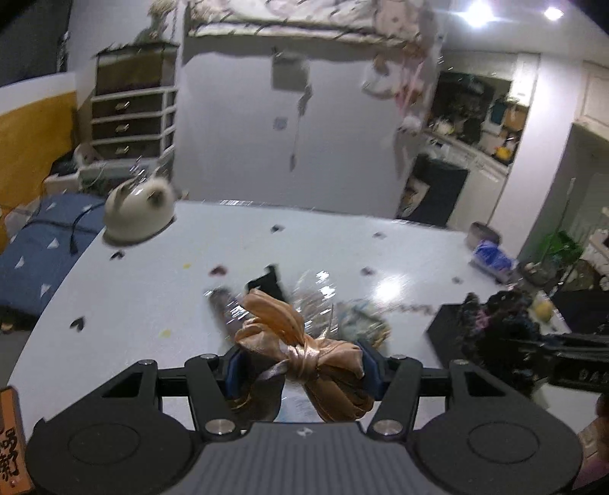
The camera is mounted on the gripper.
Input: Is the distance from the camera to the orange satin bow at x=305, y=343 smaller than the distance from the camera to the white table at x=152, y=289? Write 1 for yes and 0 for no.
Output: 1
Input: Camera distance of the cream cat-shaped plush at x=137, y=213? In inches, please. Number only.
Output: 19.0
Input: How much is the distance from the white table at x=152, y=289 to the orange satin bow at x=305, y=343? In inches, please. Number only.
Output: 15.2
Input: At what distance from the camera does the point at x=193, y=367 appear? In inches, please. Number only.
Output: 3.6
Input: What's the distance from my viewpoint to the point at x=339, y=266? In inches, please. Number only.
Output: 22.0
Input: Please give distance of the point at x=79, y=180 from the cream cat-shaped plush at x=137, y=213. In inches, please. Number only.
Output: 26.8
